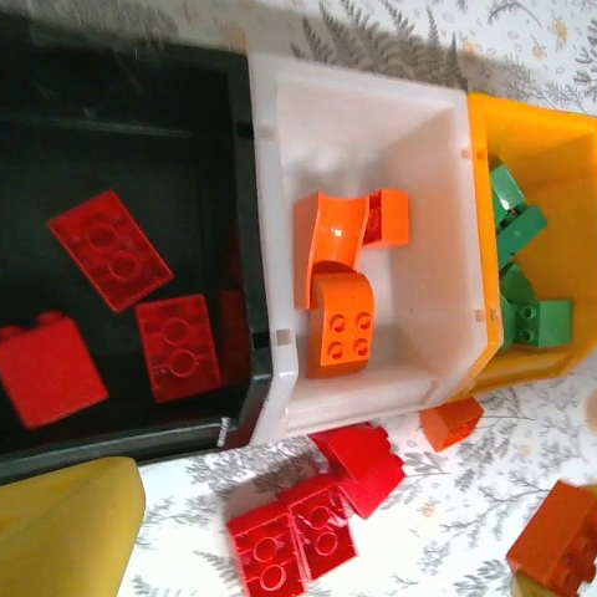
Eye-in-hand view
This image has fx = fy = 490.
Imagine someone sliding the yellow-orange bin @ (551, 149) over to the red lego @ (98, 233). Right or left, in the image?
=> left
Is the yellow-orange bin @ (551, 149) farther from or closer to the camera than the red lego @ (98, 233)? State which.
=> farther
